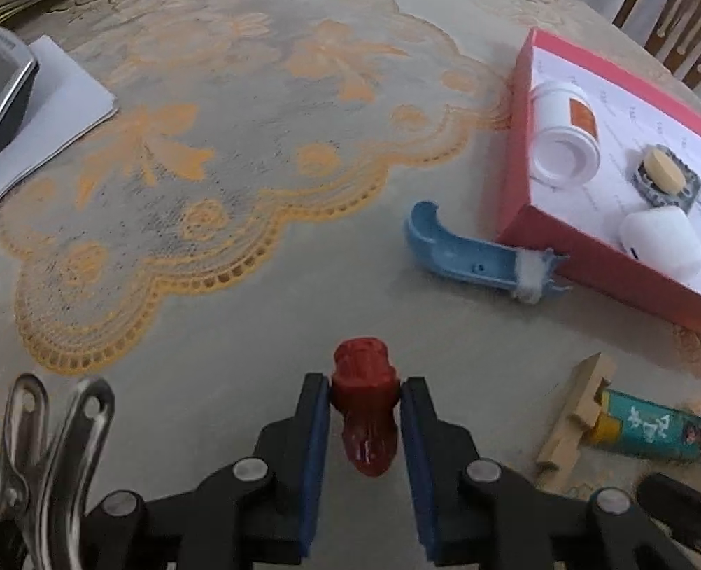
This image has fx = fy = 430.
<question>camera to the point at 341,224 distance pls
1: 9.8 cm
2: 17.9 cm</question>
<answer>2</answer>
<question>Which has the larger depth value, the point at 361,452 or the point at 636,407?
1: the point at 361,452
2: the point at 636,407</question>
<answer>2</answer>
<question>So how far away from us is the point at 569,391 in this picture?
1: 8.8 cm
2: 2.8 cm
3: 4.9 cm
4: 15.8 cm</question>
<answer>4</answer>
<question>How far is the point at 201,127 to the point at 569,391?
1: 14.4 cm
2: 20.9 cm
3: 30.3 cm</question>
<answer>2</answer>
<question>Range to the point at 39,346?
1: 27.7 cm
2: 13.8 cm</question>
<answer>2</answer>
